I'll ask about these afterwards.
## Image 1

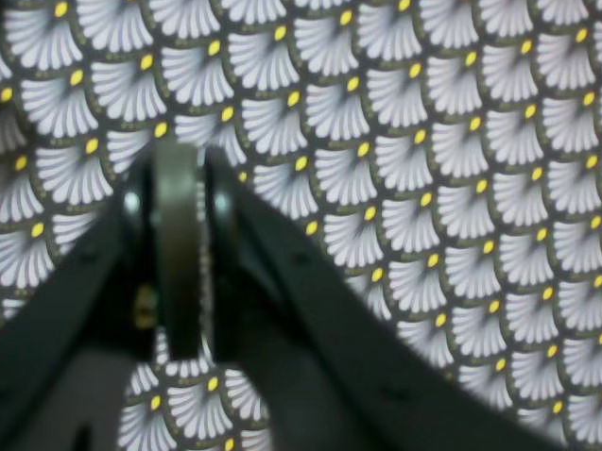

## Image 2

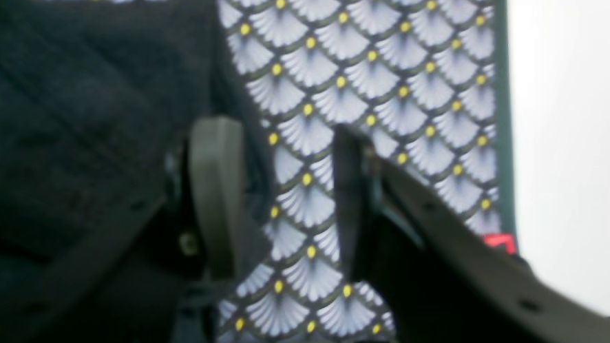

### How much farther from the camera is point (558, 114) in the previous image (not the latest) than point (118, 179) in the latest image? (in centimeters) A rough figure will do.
10

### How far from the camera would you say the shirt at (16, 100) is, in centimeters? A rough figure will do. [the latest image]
15

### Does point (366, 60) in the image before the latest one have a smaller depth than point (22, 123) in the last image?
no

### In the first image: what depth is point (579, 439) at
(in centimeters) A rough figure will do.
28

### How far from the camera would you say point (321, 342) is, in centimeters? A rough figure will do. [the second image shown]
20

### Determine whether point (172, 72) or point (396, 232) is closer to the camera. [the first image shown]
point (172, 72)

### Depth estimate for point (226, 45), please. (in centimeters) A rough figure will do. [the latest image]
18

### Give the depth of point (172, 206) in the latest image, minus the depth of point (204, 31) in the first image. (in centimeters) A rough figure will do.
-12

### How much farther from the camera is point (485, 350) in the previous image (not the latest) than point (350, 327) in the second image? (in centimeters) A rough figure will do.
5

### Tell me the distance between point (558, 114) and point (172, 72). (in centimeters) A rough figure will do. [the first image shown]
17

